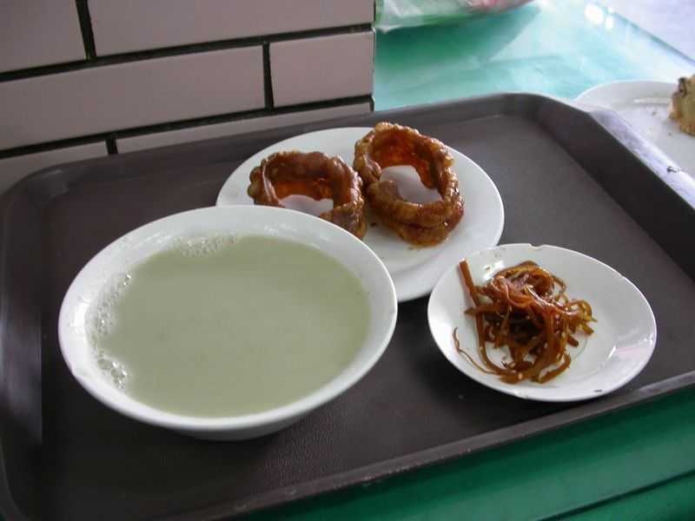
Work out how far the fried dough ring seen at (430, 176) is from the camera's viewpoint.
(A) 964 mm (B) 678 mm
B
Tell me the distance between the camera and the white plate seen at (379, 237).
(A) 646 mm (B) 1292 mm
A
Would you say the spot at pixel (324, 102) is behind the spot at pixel (128, 250), depth-wise, from the camera's view?
(A) No (B) Yes
B
If I'm looking through this camera, how far away is the shredded pickled vegetable?
(A) 583 mm (B) 1859 mm (C) 327 mm (D) 1041 mm
A
